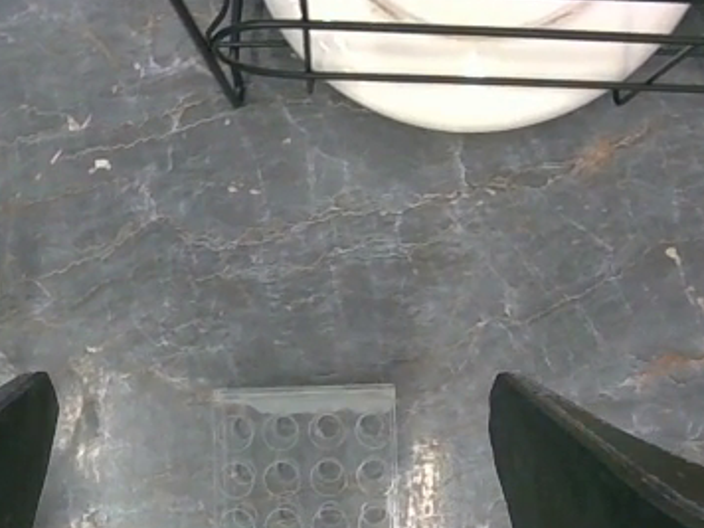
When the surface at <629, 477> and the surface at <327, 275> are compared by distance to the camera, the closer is the surface at <629, 477>.
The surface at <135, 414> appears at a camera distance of 0.345 m.
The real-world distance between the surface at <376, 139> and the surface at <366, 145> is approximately 0.005 m.
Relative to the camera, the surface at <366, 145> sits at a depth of 0.366 m.
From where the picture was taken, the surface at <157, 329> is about 0.351 m away.
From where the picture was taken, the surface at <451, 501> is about 0.343 m away.
